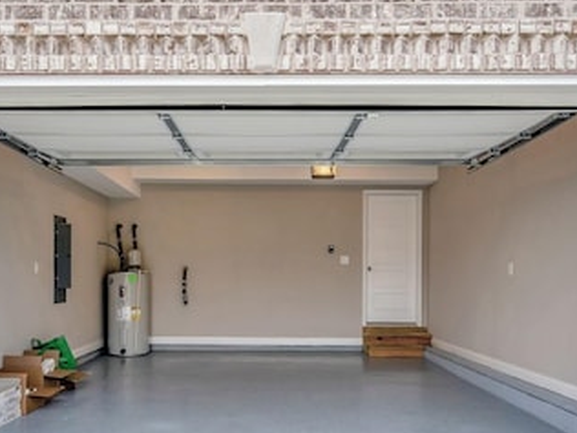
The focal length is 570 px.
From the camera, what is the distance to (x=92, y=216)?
828 cm

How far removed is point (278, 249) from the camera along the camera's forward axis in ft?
30.2

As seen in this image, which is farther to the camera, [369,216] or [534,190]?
[369,216]

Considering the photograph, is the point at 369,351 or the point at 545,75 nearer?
the point at 545,75

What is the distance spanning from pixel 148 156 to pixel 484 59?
10.7ft

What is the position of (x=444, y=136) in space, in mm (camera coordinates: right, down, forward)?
(1196, -598, 4537)

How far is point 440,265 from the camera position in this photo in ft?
27.4

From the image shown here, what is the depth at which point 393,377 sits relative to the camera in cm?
678

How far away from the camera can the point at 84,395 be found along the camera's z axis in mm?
5525

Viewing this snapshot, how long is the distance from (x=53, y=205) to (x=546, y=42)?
560cm

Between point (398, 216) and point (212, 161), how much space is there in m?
4.52

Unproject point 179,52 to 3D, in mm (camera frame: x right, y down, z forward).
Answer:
(-541, -797, 2919)

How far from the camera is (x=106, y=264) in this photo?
8852 millimetres

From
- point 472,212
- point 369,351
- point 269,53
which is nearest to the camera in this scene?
point 269,53

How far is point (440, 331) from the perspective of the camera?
26.9 feet

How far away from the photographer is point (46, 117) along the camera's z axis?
3.84 m

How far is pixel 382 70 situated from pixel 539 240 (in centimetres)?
320

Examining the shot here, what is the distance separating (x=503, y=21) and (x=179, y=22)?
1584mm

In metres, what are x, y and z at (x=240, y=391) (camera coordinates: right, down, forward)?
(-0.52, 1.86, 5.85)

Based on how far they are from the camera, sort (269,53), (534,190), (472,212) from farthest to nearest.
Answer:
(472,212) → (534,190) → (269,53)

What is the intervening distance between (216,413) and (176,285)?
445cm

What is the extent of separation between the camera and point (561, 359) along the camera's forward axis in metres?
4.87

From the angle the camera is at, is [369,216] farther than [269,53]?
Yes
